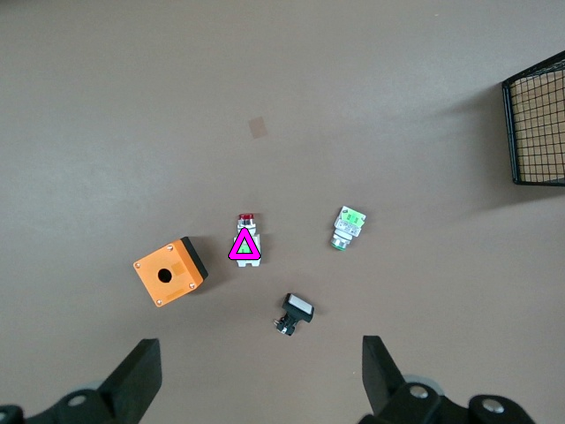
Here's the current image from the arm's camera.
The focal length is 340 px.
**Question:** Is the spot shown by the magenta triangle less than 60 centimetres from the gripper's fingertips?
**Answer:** Yes.

